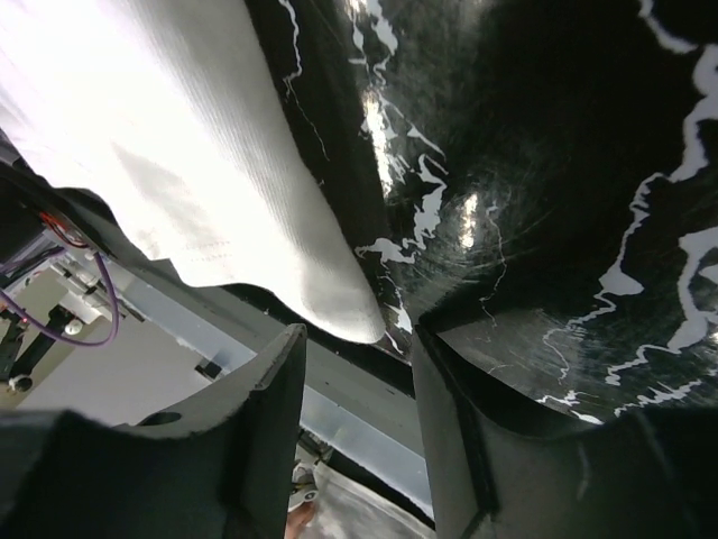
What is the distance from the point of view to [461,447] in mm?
76

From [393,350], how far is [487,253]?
9.6cm

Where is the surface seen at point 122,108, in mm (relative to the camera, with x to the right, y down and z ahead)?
(-65, -45, 118)

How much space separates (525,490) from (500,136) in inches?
2.04

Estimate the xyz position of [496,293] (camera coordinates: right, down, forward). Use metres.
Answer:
(0.032, 0.005, 0.106)

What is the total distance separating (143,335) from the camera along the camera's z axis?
231.6 centimetres

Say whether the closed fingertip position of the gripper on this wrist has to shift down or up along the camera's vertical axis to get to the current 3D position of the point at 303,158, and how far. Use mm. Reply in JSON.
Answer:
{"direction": "up", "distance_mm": 48}

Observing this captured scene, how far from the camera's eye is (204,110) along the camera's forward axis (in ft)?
0.266

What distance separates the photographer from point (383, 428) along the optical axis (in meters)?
0.313

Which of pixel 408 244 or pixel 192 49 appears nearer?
pixel 192 49

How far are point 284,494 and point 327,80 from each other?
0.094 meters

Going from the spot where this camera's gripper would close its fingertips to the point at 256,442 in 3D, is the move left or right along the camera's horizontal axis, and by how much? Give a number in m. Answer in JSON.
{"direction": "left", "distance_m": 0.017}

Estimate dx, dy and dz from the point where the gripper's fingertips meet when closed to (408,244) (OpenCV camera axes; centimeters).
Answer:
(1.3, -2.7, -3.7)

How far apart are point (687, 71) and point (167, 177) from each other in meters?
0.135

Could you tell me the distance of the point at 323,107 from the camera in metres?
0.089

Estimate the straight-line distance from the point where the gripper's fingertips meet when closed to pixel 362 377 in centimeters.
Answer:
10.1

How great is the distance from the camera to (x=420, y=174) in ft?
0.291

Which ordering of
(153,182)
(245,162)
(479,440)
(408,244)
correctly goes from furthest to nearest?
1. (153,182)
2. (408,244)
3. (245,162)
4. (479,440)

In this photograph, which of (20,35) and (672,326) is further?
(20,35)

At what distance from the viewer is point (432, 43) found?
0.211 ft

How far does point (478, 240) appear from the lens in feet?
0.310

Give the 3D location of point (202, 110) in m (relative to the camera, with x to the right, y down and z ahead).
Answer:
(-0.030, -0.030, 0.081)

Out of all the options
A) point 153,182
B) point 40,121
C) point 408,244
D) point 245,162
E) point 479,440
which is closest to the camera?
point 479,440

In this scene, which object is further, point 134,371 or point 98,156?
point 134,371

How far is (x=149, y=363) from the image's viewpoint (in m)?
2.261

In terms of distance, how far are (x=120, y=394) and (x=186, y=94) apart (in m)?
2.522
